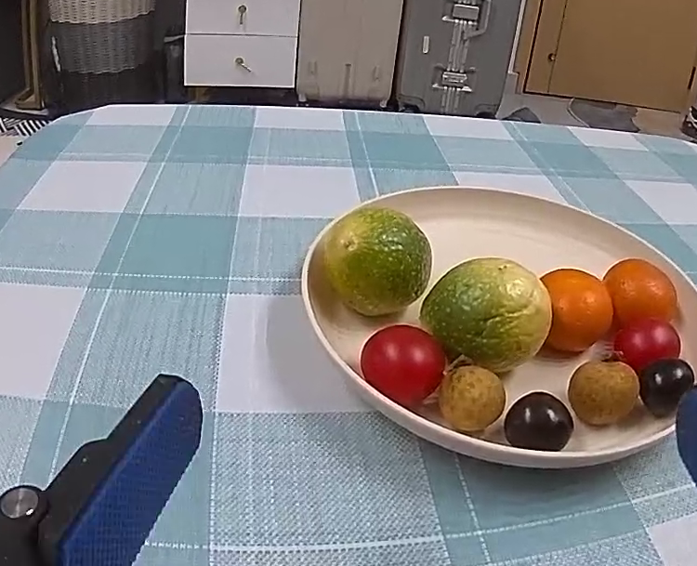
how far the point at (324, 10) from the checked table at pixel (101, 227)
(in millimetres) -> 1855mm.
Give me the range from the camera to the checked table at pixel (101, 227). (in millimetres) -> 366mm.
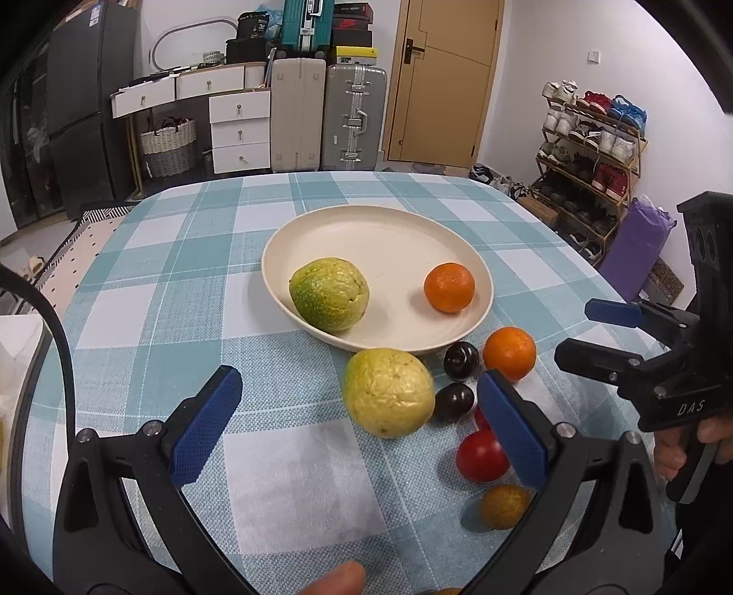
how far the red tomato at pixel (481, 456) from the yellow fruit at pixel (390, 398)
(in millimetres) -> 70mm.
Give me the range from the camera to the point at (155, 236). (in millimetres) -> 319mm.
